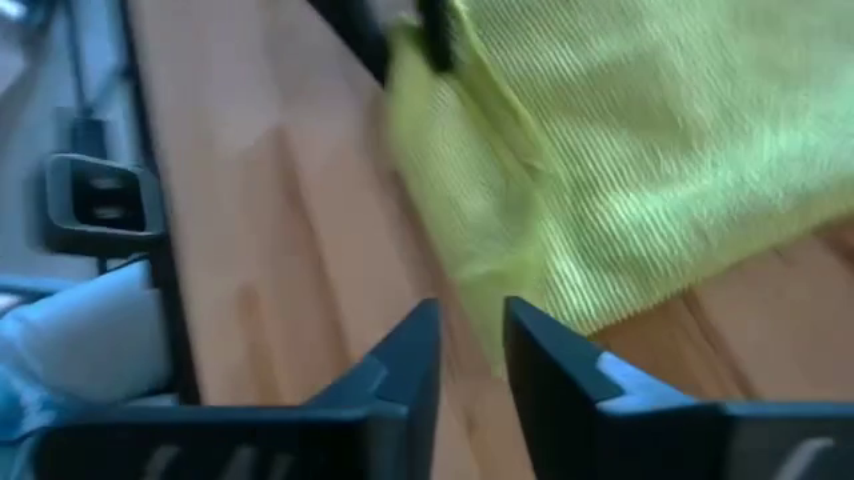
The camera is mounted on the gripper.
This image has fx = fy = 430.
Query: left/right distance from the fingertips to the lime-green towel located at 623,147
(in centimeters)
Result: right 5.3
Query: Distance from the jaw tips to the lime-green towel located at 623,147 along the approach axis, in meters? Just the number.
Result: 0.052
